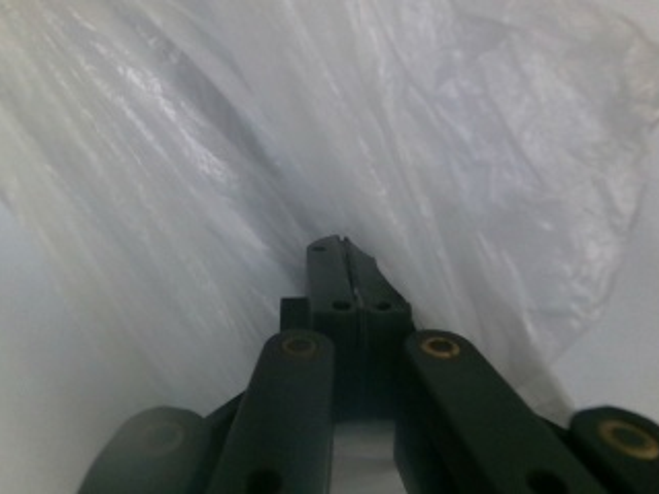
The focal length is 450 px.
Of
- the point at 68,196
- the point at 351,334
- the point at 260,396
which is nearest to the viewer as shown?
the point at 260,396

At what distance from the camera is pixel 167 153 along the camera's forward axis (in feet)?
0.43

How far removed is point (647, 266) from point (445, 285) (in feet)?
0.18

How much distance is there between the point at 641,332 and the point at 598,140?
5.5cm

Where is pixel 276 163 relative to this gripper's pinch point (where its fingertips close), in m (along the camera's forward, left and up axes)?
(0.022, 0.018, 0.032)

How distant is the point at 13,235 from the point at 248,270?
0.223 ft

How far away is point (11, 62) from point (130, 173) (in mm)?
47

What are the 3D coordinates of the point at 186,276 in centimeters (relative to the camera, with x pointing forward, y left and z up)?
(12.9, 4.2, -0.9)

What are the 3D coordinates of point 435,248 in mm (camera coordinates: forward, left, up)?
(133, -31, 0)

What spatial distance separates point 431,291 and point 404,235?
0.02 m

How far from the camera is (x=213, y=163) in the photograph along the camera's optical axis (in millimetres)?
133

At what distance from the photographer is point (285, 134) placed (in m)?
0.13

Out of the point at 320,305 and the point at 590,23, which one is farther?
the point at 590,23

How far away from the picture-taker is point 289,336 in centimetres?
7.2

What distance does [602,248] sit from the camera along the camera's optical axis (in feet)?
0.42

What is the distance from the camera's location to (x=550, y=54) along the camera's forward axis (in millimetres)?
135

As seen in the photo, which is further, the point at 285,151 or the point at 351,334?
the point at 285,151

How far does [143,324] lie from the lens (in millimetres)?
127

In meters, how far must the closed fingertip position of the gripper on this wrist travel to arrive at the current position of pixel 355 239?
0.02

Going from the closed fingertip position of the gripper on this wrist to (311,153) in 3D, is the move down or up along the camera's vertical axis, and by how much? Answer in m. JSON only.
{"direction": "up", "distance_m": 0.034}

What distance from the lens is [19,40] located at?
0.407ft

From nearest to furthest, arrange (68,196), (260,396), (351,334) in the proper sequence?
1. (260,396)
2. (351,334)
3. (68,196)

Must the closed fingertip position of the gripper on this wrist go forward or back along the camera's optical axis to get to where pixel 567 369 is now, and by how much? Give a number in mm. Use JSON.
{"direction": "forward", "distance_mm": 25}

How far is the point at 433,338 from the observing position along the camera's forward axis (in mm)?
74

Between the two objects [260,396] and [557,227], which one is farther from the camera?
[557,227]

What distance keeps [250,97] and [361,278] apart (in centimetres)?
7.3

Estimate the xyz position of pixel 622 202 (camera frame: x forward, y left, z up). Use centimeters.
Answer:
(13.0, -8.2, 1.2)
